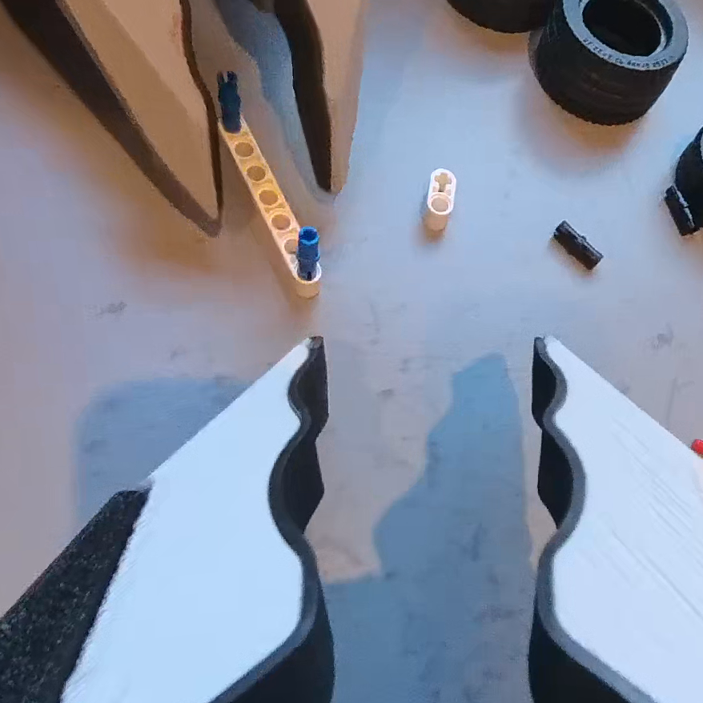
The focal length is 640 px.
camera-to-point at column 345, row 444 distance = 160 mm
the black pin seen at column 577, row 243 observed depth = 185 mm
the point at column 76, row 337 camera range = 167 mm
estimated depth of the point at column 602, row 700 = 61 mm
